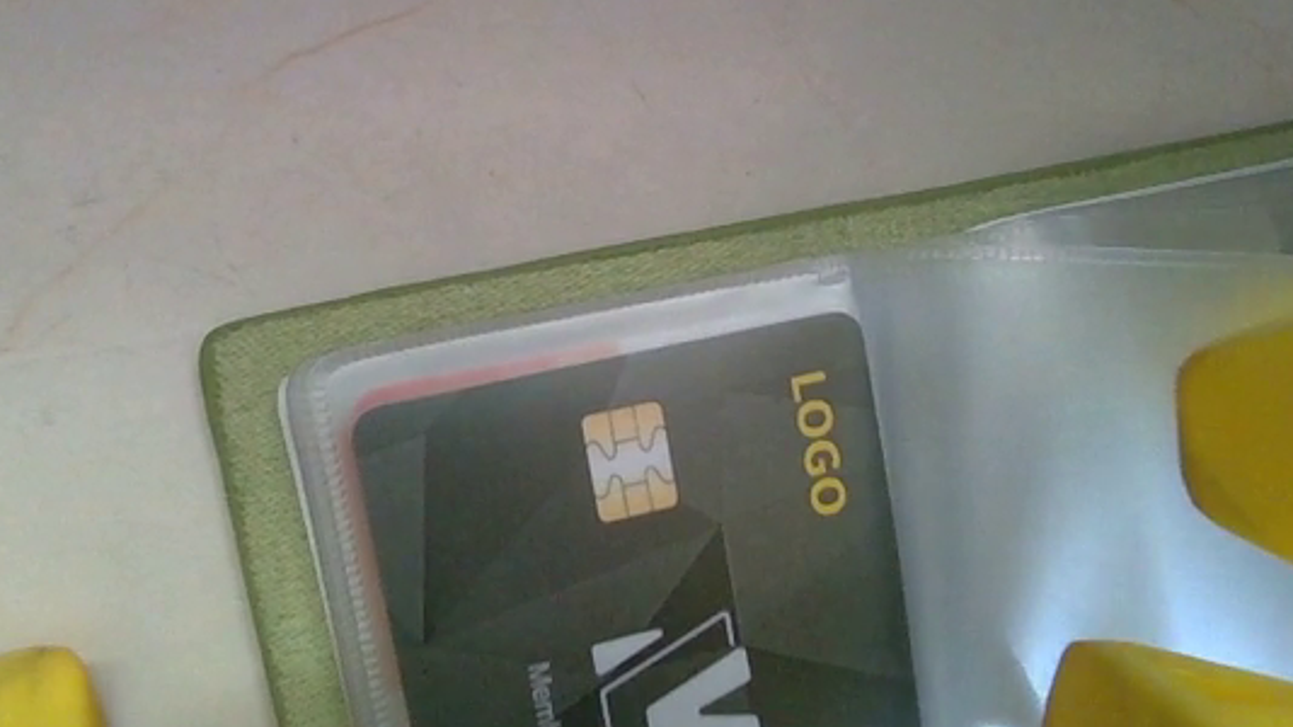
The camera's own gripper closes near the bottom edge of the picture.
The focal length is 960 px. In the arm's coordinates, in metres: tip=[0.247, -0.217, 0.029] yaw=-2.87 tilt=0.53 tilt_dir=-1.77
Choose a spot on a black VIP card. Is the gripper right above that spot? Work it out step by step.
Black VIP card: pixel (635, 548)
Spot straight below the gripper: (565, 690)
Error right in the picture ≈ 0.007 m
Error up in the picture ≈ 0.015 m
Picture right, in the arm's axes = (cos(yaw), sin(yaw)) = (cos(-2.87), sin(-2.87)) = (-0.963, -0.268)
Picture up, in the arm's axes = (-sin(yaw), cos(yaw)) = (0.268, -0.963)
Move = error right × picture right + error up × picture up = 0.007 × (-0.963, -0.268) + 0.015 × (0.268, -0.963) = (-0.003, -0.016) m
New position = tip + move = (0.247, -0.217) + (-0.003, -0.016) = (0.244, -0.233) m
Distance to move = √((-0.003)² + (-0.016)²) = 0.016 m
Lined up (within 0.02 m)? 0.016 < 0.02, so yes
